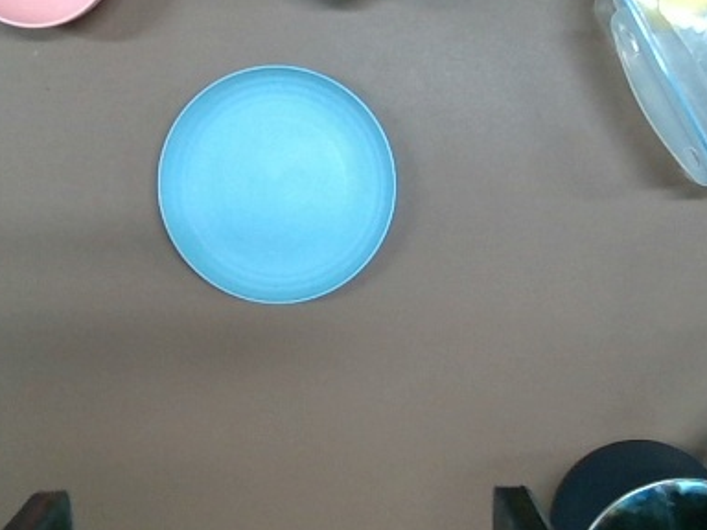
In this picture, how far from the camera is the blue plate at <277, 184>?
roughly 616mm
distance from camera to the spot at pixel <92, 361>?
roughly 642mm
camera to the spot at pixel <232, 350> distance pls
roughly 644mm
